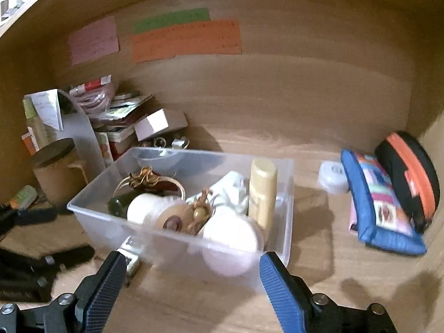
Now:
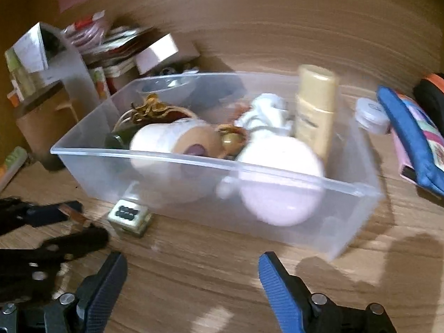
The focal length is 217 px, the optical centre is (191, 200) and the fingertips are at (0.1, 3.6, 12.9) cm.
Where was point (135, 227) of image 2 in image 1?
[128, 269]
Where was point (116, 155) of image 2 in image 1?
[118, 223]
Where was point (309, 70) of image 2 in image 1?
[256, 165]
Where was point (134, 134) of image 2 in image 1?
[130, 201]
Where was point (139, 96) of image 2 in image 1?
[136, 161]
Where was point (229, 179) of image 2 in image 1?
[194, 244]
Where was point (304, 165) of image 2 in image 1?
[245, 238]
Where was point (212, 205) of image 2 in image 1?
[184, 259]
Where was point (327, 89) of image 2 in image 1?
[265, 182]
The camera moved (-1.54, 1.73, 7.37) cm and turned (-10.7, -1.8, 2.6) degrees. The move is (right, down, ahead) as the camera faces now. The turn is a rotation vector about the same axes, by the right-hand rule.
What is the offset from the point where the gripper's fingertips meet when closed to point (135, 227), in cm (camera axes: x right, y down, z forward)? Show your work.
Same point in image 1: (128, 269)
Lens distortion: small
Without the rotation = (128, 269) rotated by (10.7, 1.8, -2.6) degrees = (140, 229)
Shift in x = 140 - 135 = 5 px, too small to triangulate
Depth by eye ≈ 17.4 cm
Right of the camera ≈ -4.7 cm
Down from the camera ≈ 2.2 cm
Offset = (right, down, depth) - fingertips = (-4.7, 2.2, 17.4) - (0.1, 3.6, 12.9) = (-4.8, -1.4, 4.5) cm
Is that point where the fingertips would close? no
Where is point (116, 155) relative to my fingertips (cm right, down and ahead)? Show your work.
Same point in image 1: (118, 223)
Lens distortion: too large to triangulate
Depth by eye ≈ 14.3 cm
Right of the camera ≈ -5.3 cm
Down from the camera ≈ -3.1 cm
Offset = (right, down, depth) - fingertips = (-5.3, -3.1, 14.3) - (0.1, 3.6, 12.9) = (-5.4, -6.7, 1.4) cm
Is that point where the fingertips would close? no
